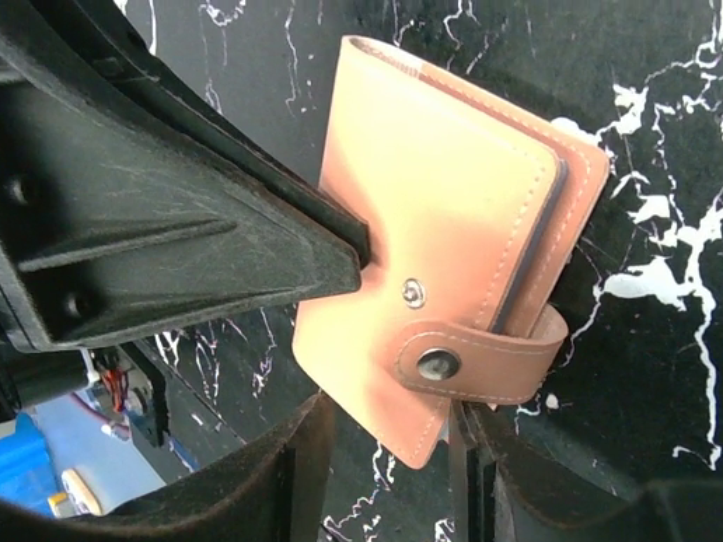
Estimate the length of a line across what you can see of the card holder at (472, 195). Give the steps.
Actual span ≈ 10.7 cm
Edge pixels: (388, 449), (479, 88)
Apparent span = √((479 - 388)² + (449 - 88)²) = 372 px
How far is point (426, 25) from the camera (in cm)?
14.1
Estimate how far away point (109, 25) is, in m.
0.135
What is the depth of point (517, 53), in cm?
12.8
